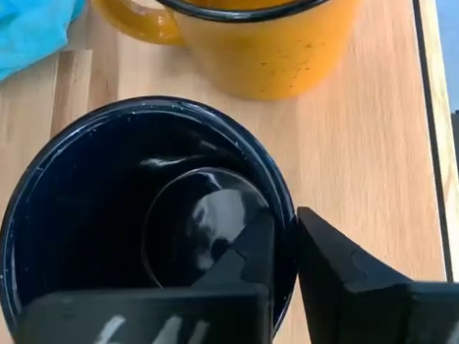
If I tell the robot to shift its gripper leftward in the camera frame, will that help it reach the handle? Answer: yes
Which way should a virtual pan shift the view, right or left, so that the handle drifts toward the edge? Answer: right
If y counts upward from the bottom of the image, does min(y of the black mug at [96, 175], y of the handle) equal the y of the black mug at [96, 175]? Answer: yes
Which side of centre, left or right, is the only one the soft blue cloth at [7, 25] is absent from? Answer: right
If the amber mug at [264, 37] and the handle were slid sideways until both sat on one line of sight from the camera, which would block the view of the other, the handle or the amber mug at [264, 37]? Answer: the amber mug
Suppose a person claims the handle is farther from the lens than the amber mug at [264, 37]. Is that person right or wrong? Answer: right
